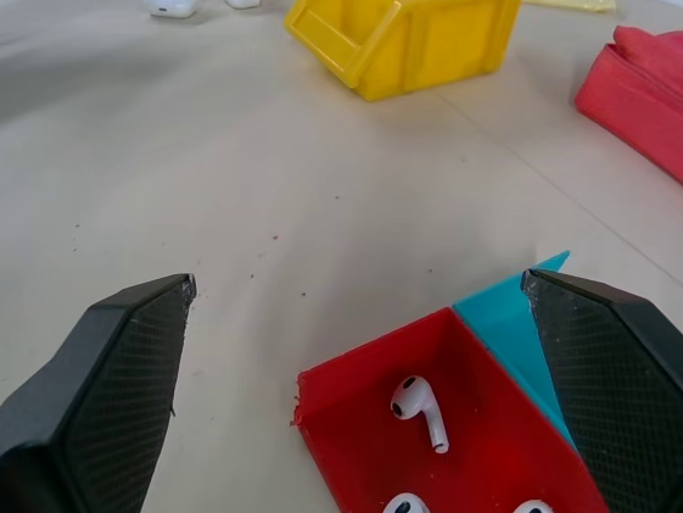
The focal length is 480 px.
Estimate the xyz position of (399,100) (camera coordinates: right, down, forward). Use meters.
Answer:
(0.049, -0.131, 0.405)

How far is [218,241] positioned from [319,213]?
0.06 meters

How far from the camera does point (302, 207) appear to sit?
0.30m

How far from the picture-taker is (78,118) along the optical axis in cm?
36.5

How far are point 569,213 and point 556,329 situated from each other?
0.25 metres

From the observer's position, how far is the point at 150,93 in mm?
396

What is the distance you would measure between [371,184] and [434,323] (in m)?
0.14

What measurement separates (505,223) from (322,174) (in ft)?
0.41

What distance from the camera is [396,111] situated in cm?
39.1

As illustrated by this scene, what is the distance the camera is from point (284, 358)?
22.8 centimetres

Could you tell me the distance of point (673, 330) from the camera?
0.230 ft

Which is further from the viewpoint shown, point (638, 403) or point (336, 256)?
point (336, 256)

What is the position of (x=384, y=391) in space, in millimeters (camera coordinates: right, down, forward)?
(19, 59, 212)

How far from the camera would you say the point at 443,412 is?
20.7 cm

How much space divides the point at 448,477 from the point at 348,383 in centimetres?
5.4

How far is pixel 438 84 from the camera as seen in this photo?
1.380ft

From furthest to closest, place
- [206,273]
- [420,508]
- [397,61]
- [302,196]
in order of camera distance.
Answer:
[397,61] > [302,196] > [206,273] > [420,508]

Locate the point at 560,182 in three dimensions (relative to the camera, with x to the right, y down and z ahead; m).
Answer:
(0.152, -0.052, 0.335)

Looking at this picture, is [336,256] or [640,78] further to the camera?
[640,78]

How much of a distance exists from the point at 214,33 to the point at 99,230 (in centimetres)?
29.0

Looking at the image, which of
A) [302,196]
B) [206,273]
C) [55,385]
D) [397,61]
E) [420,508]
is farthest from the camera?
[397,61]

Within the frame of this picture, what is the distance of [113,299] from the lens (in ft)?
0.26

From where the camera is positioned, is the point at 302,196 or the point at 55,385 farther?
the point at 302,196
